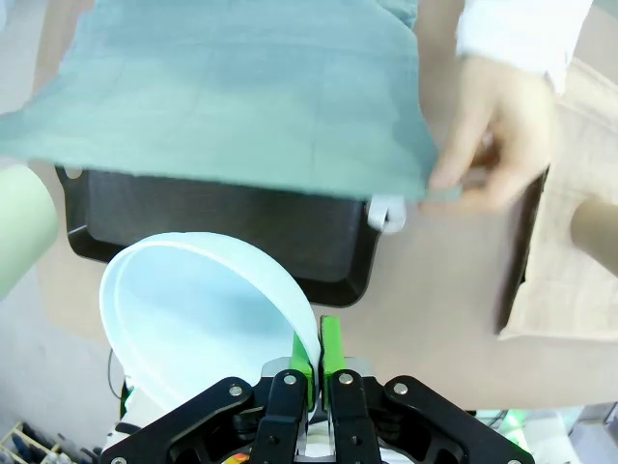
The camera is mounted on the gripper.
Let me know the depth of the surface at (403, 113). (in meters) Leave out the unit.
0.294
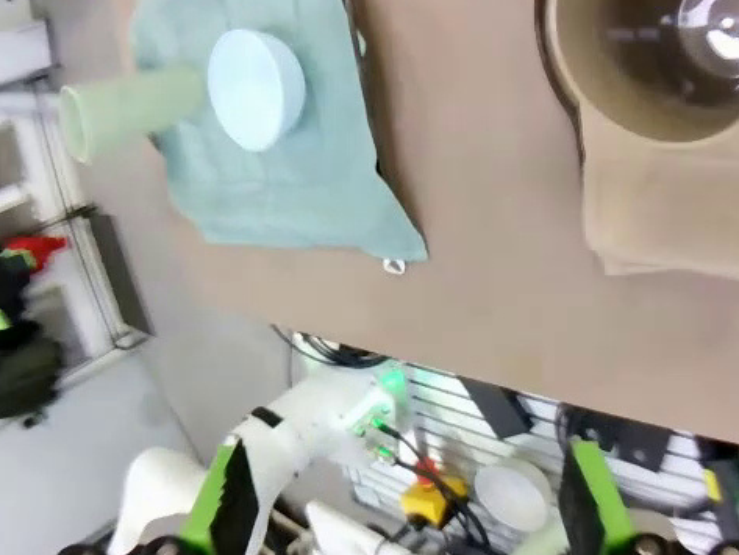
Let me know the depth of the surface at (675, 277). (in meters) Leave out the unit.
0.356
